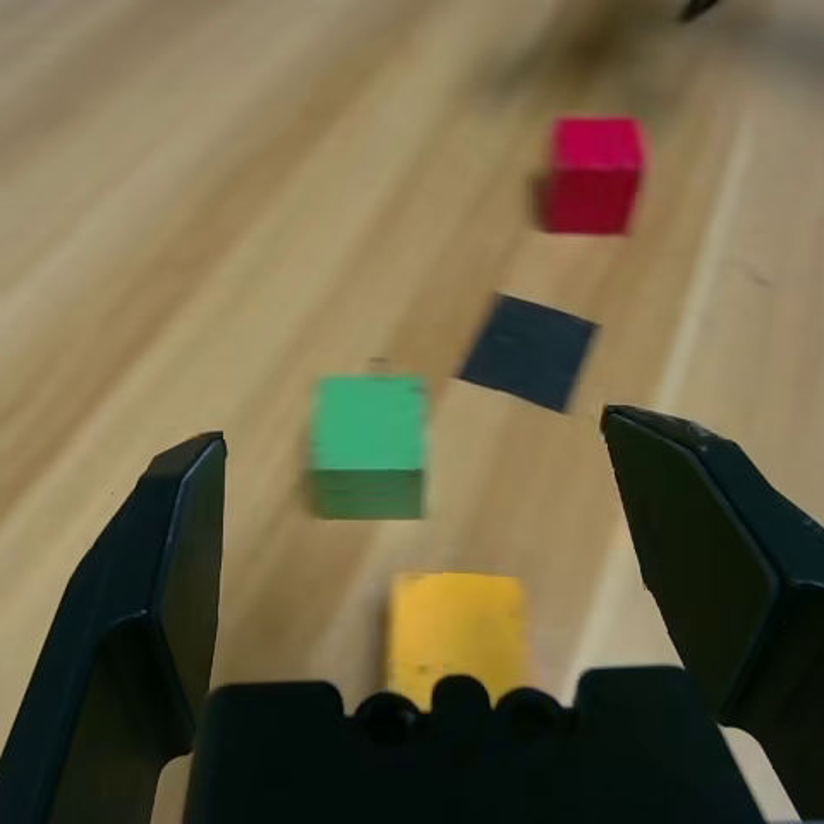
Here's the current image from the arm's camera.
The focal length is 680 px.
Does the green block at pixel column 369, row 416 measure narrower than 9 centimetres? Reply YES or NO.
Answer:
YES.
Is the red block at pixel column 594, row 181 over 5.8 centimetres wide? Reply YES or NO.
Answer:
NO.
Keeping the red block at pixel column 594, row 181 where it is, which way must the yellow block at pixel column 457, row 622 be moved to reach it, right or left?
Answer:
Right.
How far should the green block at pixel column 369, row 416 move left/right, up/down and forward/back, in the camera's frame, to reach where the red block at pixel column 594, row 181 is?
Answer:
Right 10.7 centimetres, then up 10.8 centimetres, then forward 6.6 centimetres.
